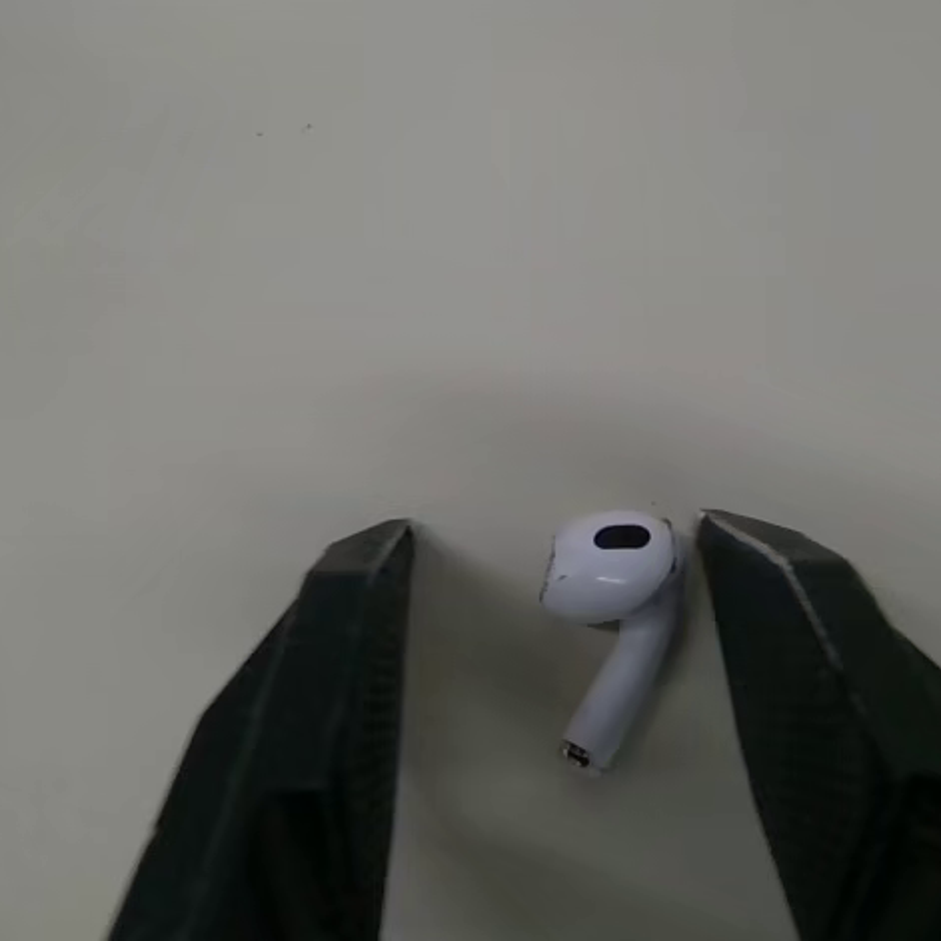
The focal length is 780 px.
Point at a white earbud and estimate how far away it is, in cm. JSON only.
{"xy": [618, 566], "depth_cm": 9.7}
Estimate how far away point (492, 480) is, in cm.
11.0
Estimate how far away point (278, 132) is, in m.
0.142
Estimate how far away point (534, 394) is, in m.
0.116
